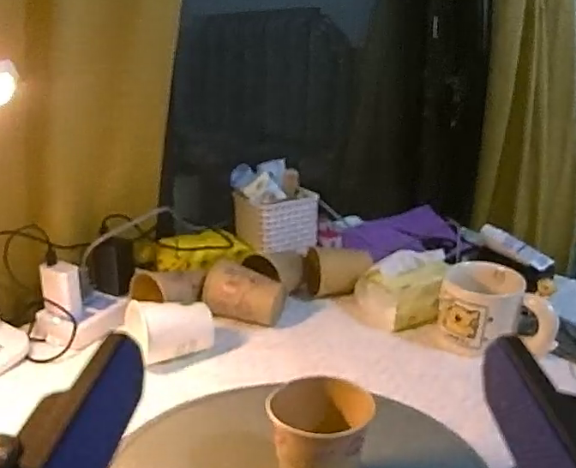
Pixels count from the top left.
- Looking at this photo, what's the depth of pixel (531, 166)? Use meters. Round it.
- 1.24m.
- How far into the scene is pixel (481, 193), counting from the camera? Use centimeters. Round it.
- 131cm.
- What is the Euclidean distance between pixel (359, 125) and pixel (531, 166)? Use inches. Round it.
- 19in.
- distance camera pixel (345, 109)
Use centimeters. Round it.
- 131cm.
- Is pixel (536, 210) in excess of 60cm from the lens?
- Yes.
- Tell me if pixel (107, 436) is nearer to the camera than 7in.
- Yes.
